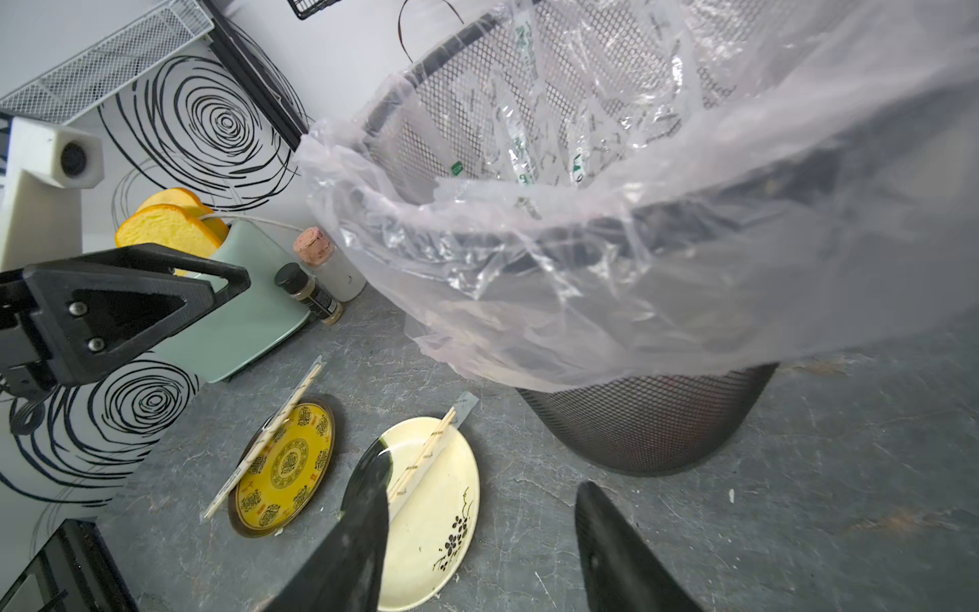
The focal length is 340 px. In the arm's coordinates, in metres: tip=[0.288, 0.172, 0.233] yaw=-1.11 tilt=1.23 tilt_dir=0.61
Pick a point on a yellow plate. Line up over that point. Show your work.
Yellow plate: pixel (273, 491)
Spot straight below the gripper: (599, 587)
Offset right in the picture ≈ -0.358 m
Offset up in the picture ≈ 0.093 m
Picture right, in the arm's axes = (cos(yaw), sin(yaw)) = (cos(-1.11), sin(-1.11)) = (0.445, -0.896)
Picture up, in the arm's axes = (-sin(yaw), cos(yaw)) = (0.896, 0.445)
Move = offset right * picture right + offset up * picture up = -0.358 * (0.445, -0.896) + 0.093 * (0.896, 0.445) = (-0.076, 0.362) m
New position = tip + move = (0.288, 0.172) + (-0.076, 0.362) = (0.212, 0.534) m
Length of the move = sqrt((-0.076)^2 + 0.362^2) = 0.370 m
Lined up already (within 0.02 m)? 0.370 >= 0.02, so no
